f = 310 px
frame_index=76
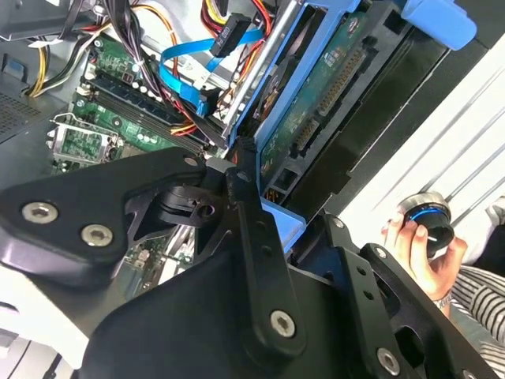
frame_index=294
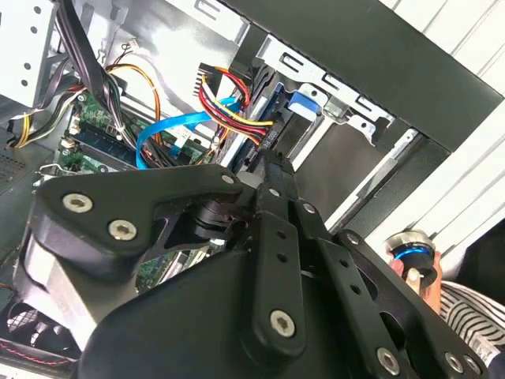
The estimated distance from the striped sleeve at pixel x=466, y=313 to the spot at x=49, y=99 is eighty-three centimetres.
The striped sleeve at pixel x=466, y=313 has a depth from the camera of sixty-seven centimetres.
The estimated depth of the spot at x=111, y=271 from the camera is seven centimetres.
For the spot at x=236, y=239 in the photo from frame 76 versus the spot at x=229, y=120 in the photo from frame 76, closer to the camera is the spot at x=236, y=239 in the photo from frame 76.
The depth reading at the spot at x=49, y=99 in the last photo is twenty-five centimetres.
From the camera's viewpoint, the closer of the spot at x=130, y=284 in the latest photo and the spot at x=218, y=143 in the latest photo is the spot at x=130, y=284 in the latest photo.
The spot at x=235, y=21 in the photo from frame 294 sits fifteen centimetres from the camera.
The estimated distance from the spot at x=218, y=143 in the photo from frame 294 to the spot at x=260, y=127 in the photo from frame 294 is ten centimetres.
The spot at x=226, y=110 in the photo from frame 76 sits thirty centimetres from the camera.
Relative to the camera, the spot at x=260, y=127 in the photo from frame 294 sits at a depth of nineteen centimetres.
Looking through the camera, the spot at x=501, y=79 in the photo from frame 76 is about thirty-four centimetres away.
